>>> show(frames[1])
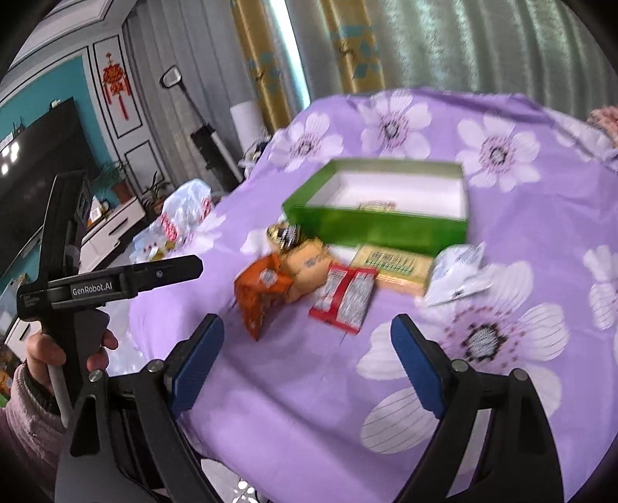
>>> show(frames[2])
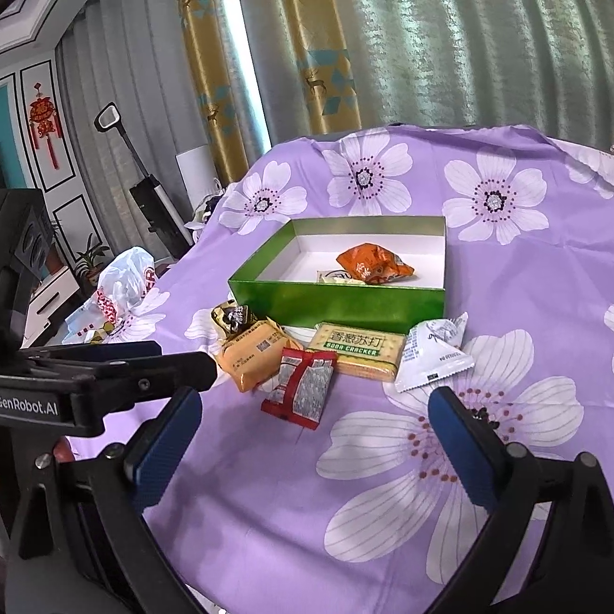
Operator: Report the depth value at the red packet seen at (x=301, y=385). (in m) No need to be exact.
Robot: Depth: 0.27 metres.
